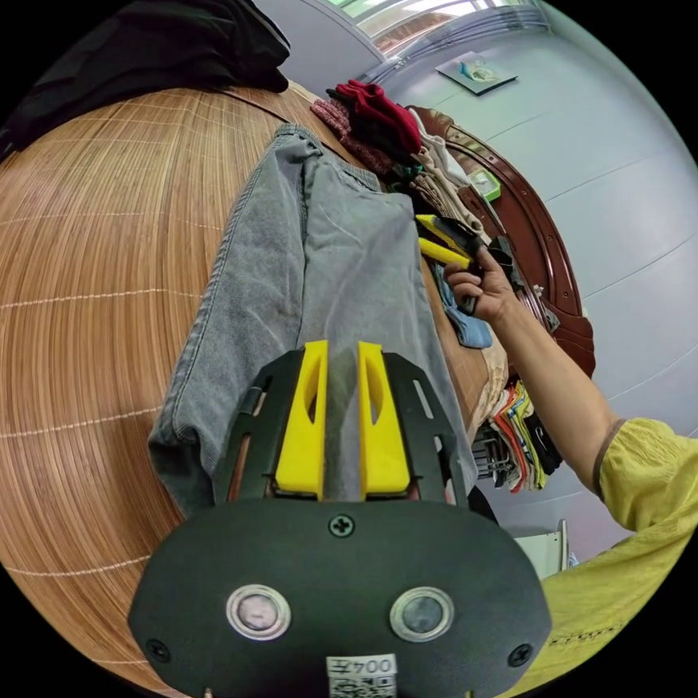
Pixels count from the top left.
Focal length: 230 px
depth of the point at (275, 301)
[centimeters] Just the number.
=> 14.3
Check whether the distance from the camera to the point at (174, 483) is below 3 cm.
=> no
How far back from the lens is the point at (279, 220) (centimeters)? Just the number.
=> 16.7
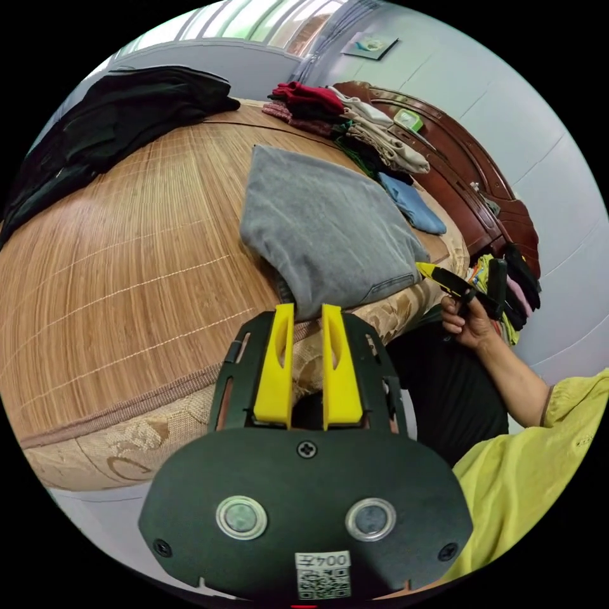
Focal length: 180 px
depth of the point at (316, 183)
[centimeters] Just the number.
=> 26.9
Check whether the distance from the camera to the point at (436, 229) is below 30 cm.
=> no
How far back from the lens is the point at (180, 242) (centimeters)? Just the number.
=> 17.0
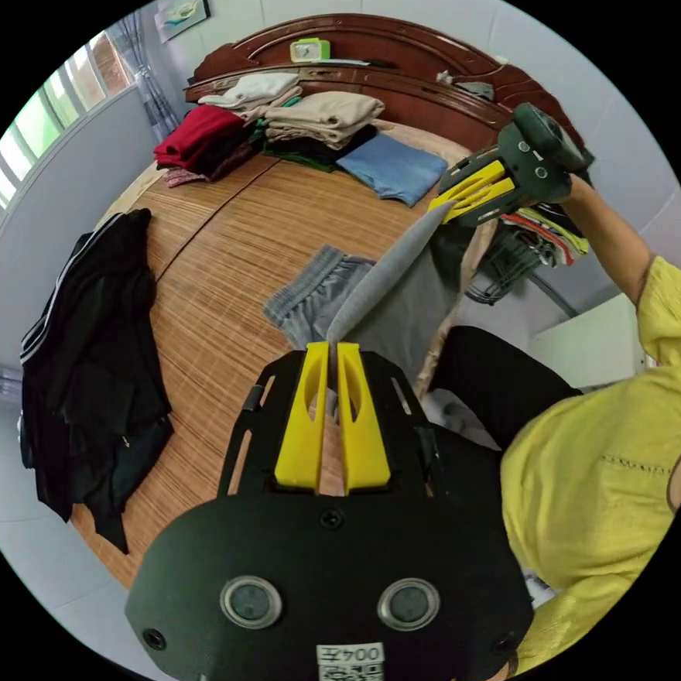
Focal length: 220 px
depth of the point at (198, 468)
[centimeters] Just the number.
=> 36.5
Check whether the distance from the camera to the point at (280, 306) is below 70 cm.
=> yes
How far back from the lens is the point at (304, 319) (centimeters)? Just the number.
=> 44.9
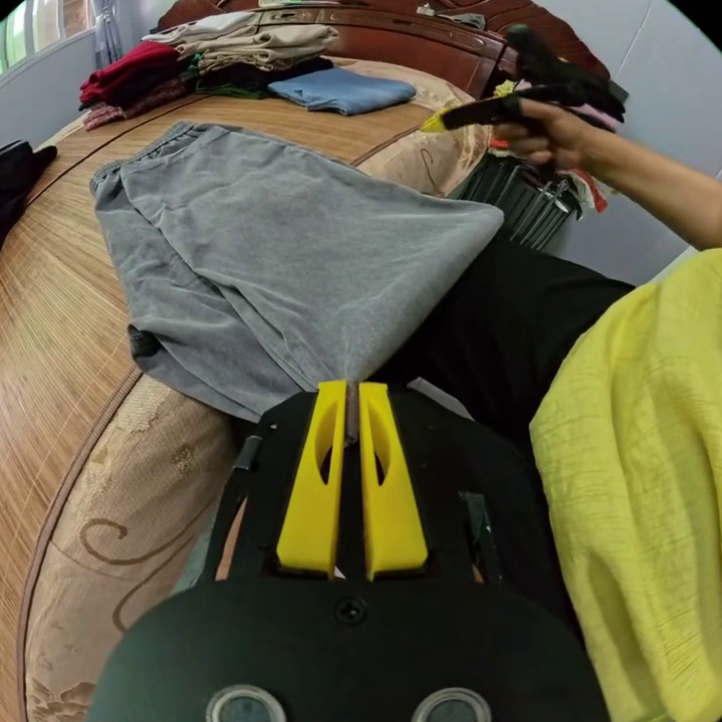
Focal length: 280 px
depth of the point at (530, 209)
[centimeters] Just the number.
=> 75.7
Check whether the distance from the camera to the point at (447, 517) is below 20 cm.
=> yes
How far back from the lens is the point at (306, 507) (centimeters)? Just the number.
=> 6.8
